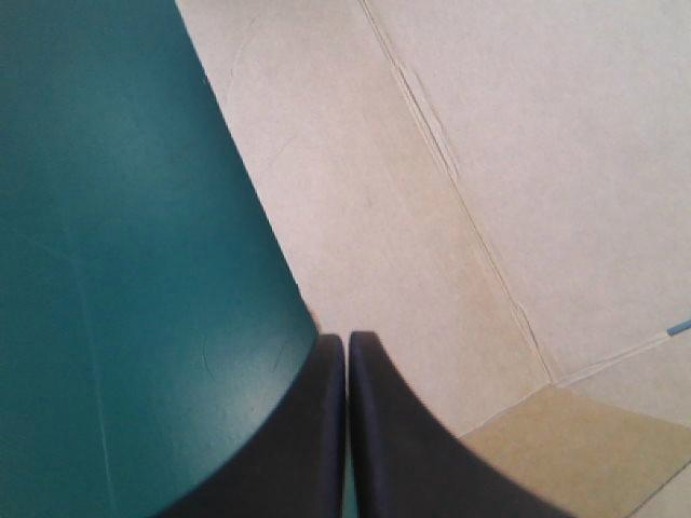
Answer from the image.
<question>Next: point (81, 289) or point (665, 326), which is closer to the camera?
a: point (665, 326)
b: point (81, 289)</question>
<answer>a: point (665, 326)</answer>
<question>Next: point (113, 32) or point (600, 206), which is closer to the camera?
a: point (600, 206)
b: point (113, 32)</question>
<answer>a: point (600, 206)</answer>
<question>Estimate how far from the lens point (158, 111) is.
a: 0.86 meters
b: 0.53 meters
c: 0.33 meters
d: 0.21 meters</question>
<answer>c: 0.33 meters</answer>
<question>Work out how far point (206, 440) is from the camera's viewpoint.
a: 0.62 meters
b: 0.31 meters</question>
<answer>b: 0.31 meters</answer>
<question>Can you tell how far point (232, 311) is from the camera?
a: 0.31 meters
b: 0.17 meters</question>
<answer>a: 0.31 meters</answer>
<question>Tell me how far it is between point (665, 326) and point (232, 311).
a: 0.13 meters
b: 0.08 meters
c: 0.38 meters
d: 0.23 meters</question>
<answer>d: 0.23 meters</answer>
